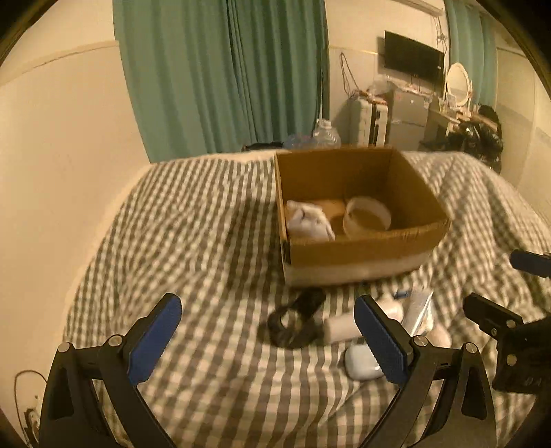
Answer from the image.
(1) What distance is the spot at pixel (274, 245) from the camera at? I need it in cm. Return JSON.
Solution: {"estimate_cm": 32.6}
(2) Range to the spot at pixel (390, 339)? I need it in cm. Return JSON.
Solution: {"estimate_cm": 6.8}
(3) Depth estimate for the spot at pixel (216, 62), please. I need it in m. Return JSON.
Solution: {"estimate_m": 1.232}
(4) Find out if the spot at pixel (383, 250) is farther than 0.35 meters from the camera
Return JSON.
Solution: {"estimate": false}
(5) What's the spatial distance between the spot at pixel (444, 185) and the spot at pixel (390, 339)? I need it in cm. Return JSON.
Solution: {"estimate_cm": 43.8}
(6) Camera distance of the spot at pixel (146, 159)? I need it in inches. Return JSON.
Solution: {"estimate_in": 27.8}
